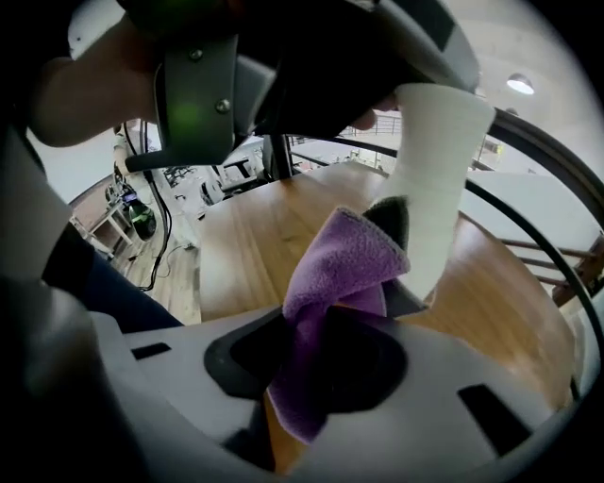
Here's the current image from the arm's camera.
relative depth the point at 202,190 wrt the point at 290,228 (centimetres) = 158.6
real distance the point at 290,228 to the point at 233,271 (centimetres) = 13.4
depth to the point at 233,271 (centimetres) = 22.6
